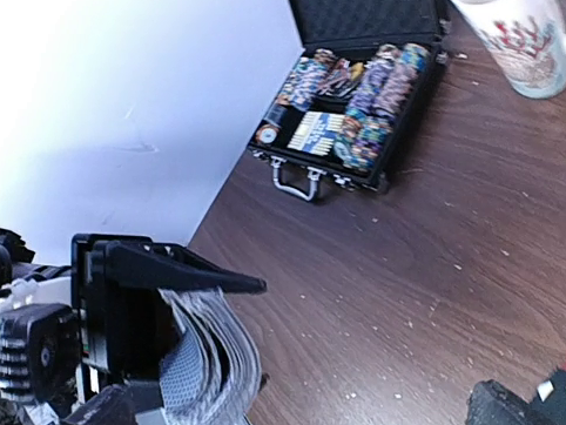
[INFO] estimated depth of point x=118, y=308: 194 millimetres
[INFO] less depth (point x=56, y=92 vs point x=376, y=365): point x=376, y=365
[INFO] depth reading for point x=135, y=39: 629 millimetres
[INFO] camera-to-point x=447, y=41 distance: 467 millimetres
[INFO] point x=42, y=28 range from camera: 542 millimetres
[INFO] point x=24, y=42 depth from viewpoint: 535 millimetres
